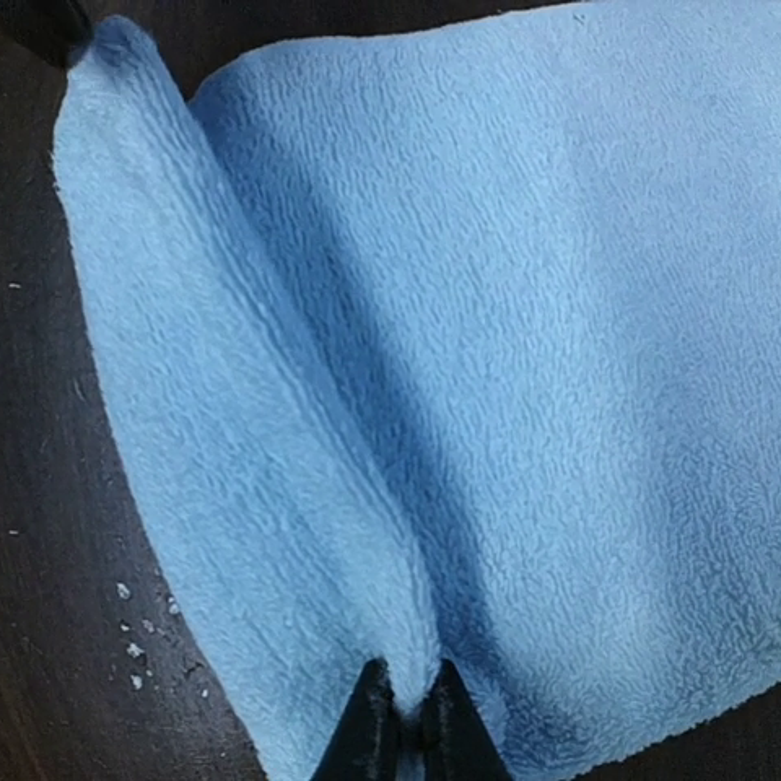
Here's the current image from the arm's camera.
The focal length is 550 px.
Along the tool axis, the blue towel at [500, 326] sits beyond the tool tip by 39 mm.
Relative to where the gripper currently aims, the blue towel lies 17 mm right and 55 mm up.
